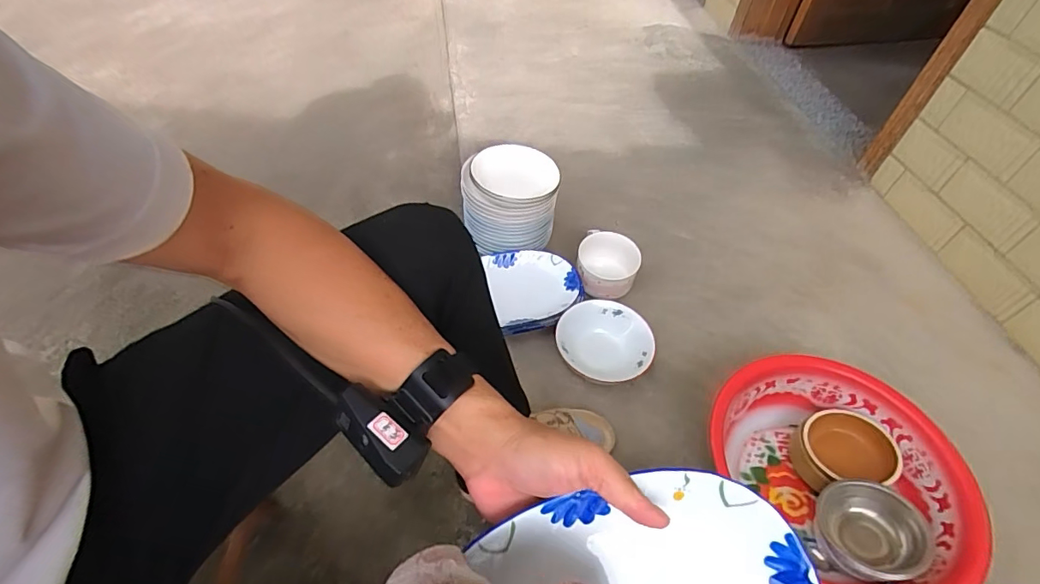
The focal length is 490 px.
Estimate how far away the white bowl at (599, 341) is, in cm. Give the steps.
Edge pixels: (555, 342), (656, 342)
Real span ≈ 19.0 cm
Apparent span = 656 − 555 = 101 px
Distance from the camera = focal length × real span / apparent span = 490 × 19.0 / 101 = 92.2 cm
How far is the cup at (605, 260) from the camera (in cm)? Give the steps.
Edge pixels: (608, 231), (608, 299)
Real span ≈ 14.5 cm
Apparent span = 299 − 231 = 68 px
Distance from the camera = focal length × real span / apparent span = 490 × 14.5 / 68 = 104.5 cm
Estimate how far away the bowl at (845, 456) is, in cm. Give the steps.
Edge pixels: (788, 452), (900, 452)
Real span ≈ 18.1 cm
Apparent span = 900 − 788 = 112 px
Distance from the camera = focal length × real span / apparent span = 490 × 18.1 / 112 = 79.2 cm
